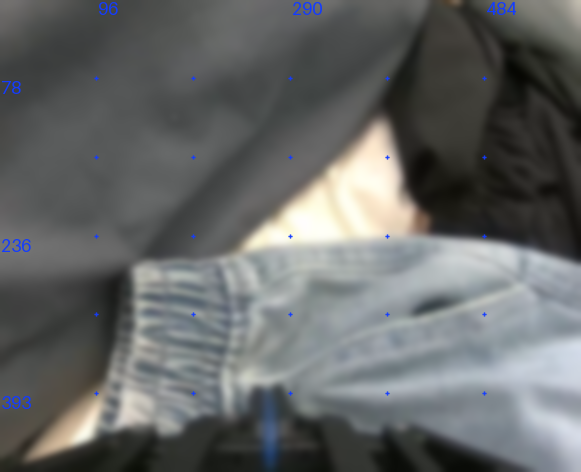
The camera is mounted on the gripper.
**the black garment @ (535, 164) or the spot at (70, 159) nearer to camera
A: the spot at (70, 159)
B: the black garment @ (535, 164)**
A

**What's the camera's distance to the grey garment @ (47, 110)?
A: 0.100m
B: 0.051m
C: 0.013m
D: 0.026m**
A

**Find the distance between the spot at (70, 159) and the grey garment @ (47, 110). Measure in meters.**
0.018m

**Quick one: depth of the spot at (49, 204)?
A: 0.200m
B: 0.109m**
B

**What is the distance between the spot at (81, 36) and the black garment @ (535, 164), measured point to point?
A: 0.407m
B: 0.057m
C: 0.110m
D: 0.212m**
D

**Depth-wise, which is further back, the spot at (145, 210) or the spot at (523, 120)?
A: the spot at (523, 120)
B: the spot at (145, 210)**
A

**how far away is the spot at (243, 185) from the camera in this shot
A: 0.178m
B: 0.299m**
A

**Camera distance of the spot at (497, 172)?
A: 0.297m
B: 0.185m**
B

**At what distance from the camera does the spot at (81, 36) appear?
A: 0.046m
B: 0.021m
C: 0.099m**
C

